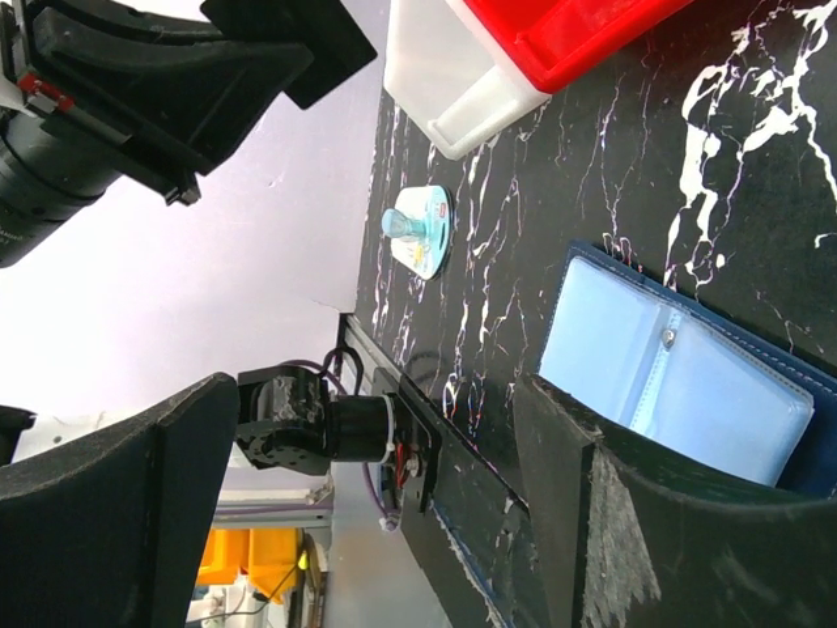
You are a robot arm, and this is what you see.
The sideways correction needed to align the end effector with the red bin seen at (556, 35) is 7.5cm right.
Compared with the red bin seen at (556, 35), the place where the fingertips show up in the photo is lower.
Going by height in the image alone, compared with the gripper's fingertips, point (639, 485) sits lower.
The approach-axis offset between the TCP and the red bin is 16.1cm.
